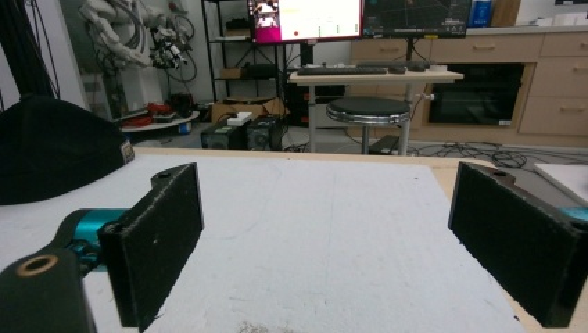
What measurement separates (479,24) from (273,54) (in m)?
1.840

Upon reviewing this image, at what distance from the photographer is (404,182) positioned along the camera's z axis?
1.207 feet

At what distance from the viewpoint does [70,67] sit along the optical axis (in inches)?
75.08

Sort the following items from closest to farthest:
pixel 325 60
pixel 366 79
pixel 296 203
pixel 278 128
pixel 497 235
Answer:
pixel 497 235 < pixel 296 203 < pixel 366 79 < pixel 278 128 < pixel 325 60

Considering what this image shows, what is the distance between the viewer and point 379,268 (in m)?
0.232

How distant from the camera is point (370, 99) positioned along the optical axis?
126.9 centimetres

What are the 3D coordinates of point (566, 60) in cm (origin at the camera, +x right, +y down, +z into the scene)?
(194.4, -75.3, 213.7)

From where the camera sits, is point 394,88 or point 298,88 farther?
point 298,88

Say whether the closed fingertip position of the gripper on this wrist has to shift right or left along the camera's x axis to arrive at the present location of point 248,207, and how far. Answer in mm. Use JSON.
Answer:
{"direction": "left", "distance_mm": 57}

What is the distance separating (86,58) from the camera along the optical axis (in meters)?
2.728

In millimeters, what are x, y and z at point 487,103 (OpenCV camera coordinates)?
(1561, -505, 2414)

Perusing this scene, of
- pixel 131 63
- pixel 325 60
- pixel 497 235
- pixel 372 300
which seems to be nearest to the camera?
pixel 497 235

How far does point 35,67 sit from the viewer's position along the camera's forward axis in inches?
48.11

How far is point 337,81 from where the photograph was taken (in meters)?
1.458

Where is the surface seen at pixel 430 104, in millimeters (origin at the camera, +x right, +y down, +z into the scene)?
(1148, -514, 2524)

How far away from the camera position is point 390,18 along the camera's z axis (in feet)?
5.535

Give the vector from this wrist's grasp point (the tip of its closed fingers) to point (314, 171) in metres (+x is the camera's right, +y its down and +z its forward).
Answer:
(0.018, 0.001, 0.293)

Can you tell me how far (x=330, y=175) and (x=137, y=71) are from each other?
10.060 ft

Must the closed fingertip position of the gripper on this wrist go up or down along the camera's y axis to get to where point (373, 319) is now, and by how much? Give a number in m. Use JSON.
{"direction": "down", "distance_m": 0.091}

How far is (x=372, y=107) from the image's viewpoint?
1.135m

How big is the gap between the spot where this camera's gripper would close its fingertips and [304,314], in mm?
122

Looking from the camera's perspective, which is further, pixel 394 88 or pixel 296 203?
pixel 394 88

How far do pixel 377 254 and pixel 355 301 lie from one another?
0.179ft

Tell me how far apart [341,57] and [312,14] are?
1461mm

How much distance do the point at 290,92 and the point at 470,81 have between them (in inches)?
60.60

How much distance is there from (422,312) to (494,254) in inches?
5.39

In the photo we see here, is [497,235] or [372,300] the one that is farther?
[372,300]
